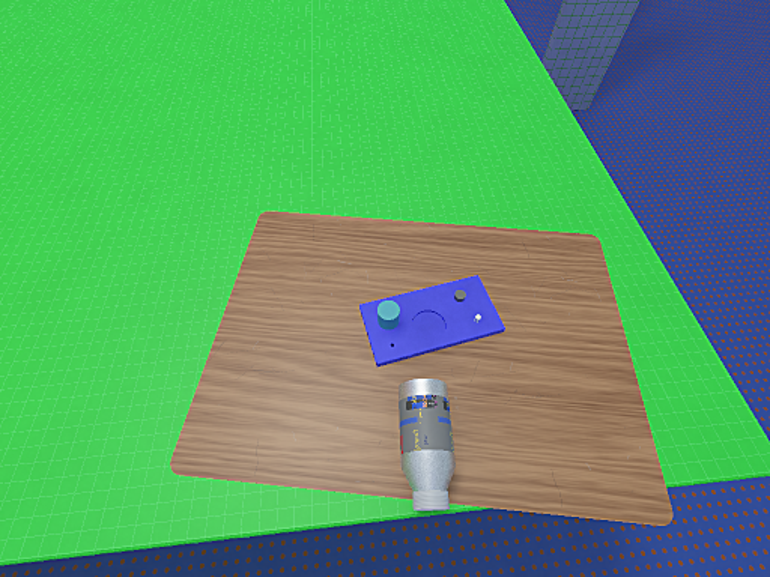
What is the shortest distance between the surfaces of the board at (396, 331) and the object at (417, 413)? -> approx. 0.04 metres
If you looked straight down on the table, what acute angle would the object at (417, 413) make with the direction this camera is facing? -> approx. 2 degrees
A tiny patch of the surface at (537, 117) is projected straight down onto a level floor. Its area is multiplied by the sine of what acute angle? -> approx. 90 degrees
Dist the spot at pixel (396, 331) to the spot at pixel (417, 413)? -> approx. 0.11 metres
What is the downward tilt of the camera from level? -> approx. 57 degrees
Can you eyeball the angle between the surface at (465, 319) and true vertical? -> approx. 90 degrees
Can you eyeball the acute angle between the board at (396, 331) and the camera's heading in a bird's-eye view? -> approx. 73 degrees
